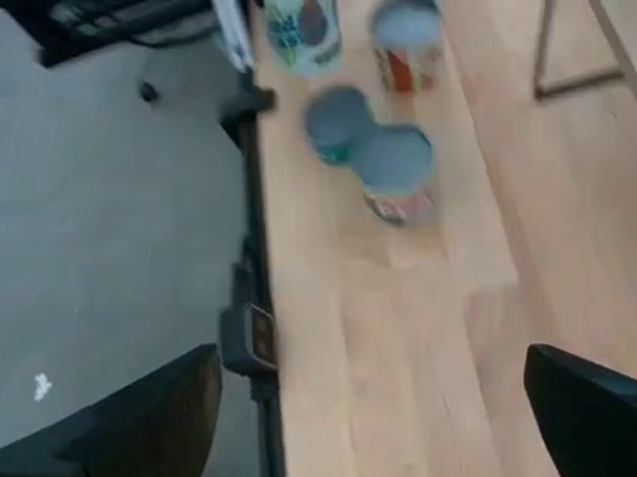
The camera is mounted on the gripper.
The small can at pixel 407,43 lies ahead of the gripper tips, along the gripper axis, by 35.8 cm.
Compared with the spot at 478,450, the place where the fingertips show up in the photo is higher.
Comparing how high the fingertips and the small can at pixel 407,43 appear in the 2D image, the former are lower.
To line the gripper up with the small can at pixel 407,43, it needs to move 5.0 cm right.
